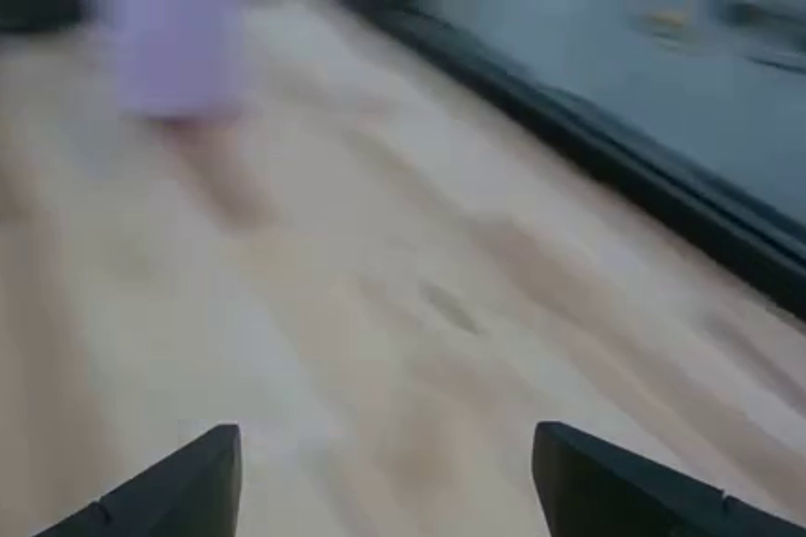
You're looking through the wrist camera. How would you move to aim straight at the lilac mug near <178, 55>? Round it.
Needs 4 inches to the left and 4 inches up to point at the lilac mug near <178, 55>.
The lilac mug near <178, 55>: how far in front of the fingers, along the direction the hand points? Round it.
The lilac mug near <178, 55> is 14 inches ahead.
